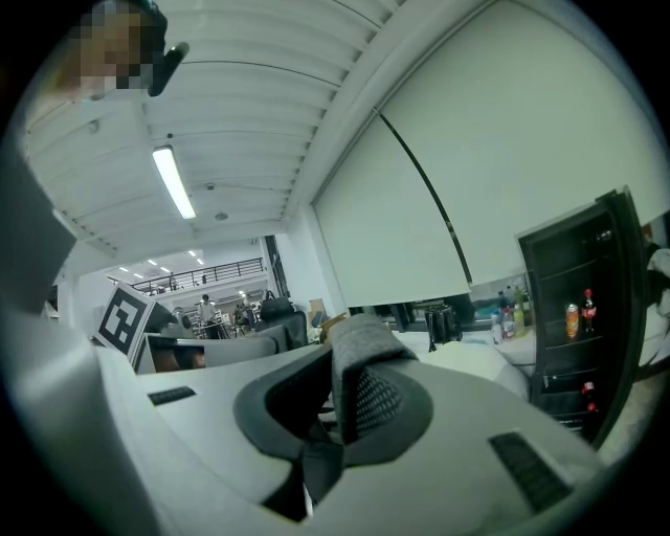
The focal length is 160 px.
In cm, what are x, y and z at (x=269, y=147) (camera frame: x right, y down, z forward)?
(-80.3, -142.3, 153.8)

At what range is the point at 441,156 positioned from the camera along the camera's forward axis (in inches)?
34.09

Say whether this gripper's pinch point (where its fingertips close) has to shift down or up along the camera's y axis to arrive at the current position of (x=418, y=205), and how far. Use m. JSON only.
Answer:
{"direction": "up", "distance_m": 0.533}

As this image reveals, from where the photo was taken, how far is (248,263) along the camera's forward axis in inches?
203.21

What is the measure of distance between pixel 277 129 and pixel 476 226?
2.060 m

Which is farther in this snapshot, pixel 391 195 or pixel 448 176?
pixel 391 195

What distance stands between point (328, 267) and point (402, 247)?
1272 mm

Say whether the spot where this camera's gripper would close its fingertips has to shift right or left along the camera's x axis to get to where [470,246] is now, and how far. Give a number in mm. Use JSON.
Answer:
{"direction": "right", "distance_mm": 900}

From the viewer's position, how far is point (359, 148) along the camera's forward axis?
1.458 m

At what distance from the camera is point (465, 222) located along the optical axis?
34.08 inches

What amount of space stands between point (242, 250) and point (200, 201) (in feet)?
11.756

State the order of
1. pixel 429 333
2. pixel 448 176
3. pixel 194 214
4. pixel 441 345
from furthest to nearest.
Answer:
pixel 194 214, pixel 429 333, pixel 441 345, pixel 448 176

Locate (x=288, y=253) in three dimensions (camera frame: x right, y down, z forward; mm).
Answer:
(-1131, -291, 3583)

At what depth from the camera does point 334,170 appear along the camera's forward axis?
1864 millimetres

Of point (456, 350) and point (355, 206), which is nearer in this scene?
point (456, 350)

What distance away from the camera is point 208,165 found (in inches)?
54.22

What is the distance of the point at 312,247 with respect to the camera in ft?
7.889

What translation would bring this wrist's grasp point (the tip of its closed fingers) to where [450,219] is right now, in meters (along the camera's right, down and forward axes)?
(0.805, -0.384, 0.841)

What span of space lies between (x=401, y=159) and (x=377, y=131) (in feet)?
1.431

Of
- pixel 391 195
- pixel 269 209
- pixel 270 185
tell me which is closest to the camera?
pixel 391 195

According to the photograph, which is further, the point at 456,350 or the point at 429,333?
the point at 429,333

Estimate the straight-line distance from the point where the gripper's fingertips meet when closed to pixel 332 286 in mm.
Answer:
2238

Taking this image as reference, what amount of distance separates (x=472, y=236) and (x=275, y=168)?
2.339 m

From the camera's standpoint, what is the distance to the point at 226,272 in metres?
4.826

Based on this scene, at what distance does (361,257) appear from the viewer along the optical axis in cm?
182.2

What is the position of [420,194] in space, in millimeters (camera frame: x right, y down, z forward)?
(649, -562, 1087)

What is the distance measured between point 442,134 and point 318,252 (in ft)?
6.613
